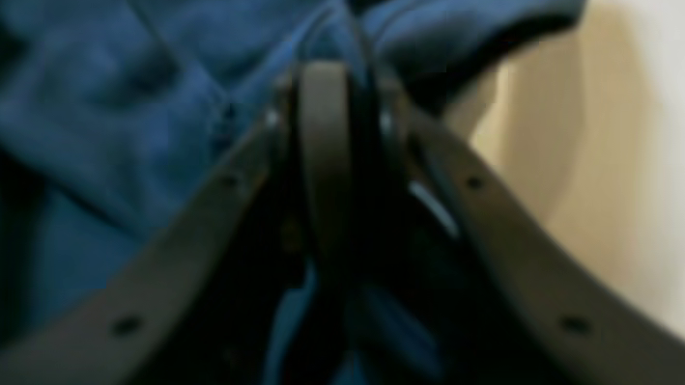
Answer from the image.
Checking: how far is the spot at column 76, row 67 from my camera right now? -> About 7.4 inches.
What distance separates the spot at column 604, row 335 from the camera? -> About 2.2 inches.
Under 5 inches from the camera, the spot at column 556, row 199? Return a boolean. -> False
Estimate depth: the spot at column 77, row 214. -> About 7.3 inches.
